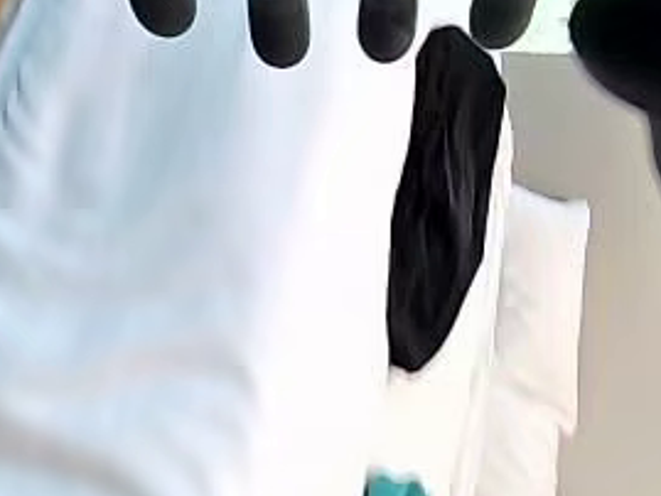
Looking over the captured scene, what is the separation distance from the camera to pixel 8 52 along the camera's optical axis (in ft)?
1.69

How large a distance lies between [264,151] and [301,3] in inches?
10.81

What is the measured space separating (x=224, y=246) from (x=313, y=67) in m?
0.12

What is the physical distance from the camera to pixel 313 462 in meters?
0.46

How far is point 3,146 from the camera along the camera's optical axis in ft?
1.55

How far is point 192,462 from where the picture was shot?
1.307 ft

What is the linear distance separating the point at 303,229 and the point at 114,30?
0.589 ft

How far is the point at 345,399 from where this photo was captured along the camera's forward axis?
19.42 inches

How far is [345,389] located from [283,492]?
0.282ft

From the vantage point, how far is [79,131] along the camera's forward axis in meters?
0.47

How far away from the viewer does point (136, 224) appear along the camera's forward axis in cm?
44.2

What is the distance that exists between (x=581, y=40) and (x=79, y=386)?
1.264 feet

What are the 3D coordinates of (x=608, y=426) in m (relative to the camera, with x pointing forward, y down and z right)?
(1.186, 0.278, 0.434)

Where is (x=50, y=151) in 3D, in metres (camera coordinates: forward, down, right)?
(0.466, -0.058, -0.164)

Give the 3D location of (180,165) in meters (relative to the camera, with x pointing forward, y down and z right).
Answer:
(0.449, -0.048, -0.086)

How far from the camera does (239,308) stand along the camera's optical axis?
16.75 inches

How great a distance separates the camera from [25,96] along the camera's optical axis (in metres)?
0.48

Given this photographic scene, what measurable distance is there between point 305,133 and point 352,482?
0.773ft
